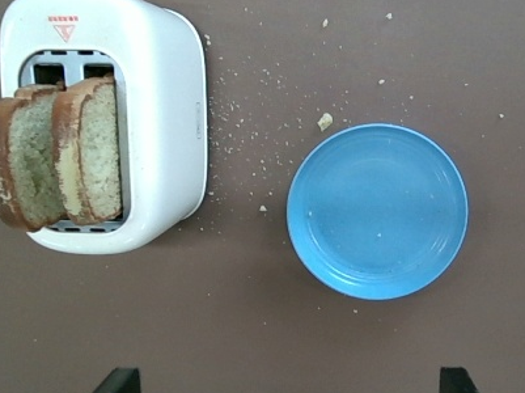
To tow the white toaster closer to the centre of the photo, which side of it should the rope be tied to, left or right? Right.
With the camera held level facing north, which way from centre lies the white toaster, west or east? West.
